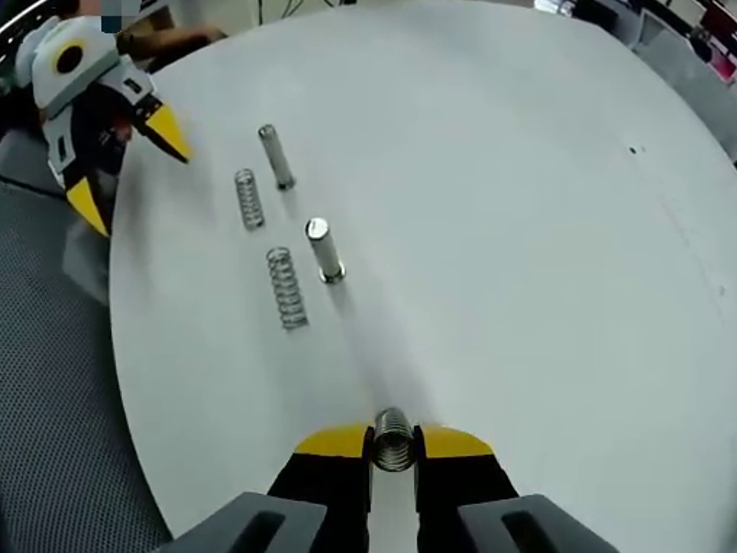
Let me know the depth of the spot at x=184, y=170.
0.25 m, roughly.

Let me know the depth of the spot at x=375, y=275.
0.20 m, roughly.

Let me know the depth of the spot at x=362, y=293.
0.19 m, roughly.

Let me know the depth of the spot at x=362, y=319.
0.19 m, roughly.

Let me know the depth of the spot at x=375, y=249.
0.20 m, roughly.

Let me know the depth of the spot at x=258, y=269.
0.20 m, roughly.

